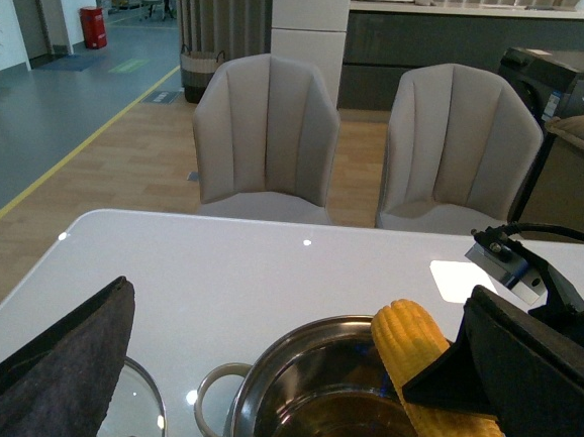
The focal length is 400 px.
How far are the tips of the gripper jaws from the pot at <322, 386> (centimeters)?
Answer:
32.7
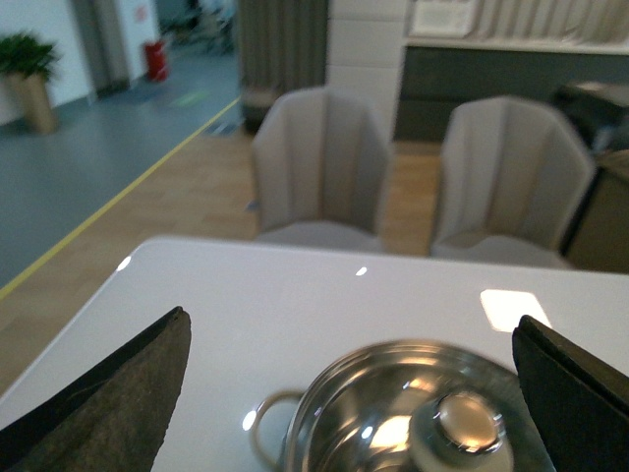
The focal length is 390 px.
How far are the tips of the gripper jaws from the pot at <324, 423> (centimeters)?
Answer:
27.9
